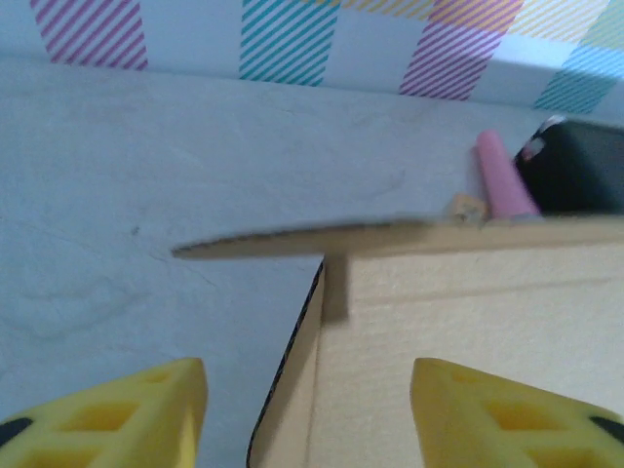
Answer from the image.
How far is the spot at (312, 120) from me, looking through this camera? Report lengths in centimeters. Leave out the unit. 37.0
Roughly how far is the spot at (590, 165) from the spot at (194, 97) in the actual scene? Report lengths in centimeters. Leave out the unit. 34.0
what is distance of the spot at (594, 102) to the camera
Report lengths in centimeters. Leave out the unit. 47.0
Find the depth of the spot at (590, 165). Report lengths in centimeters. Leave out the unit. 29.7
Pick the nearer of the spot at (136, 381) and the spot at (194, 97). spot at (136, 381)
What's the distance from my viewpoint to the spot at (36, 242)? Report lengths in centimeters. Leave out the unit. 24.6
